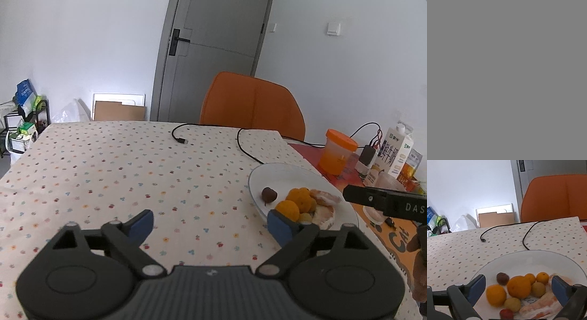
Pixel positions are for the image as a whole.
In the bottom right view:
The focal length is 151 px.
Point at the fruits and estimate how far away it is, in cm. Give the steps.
Position in the image: (519, 287)
Edges: (508, 291), (531, 283)
Size in pixels = √((531 - 508)² + (291 - 283)²) = 24 px
Real size ≈ 4.0 cm
Distance = focal length × real size / size in pixels = 151 × 4.0 / 24 = 25.2 cm
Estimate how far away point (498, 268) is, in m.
0.307
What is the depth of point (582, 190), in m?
0.673
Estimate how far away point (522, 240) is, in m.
0.460
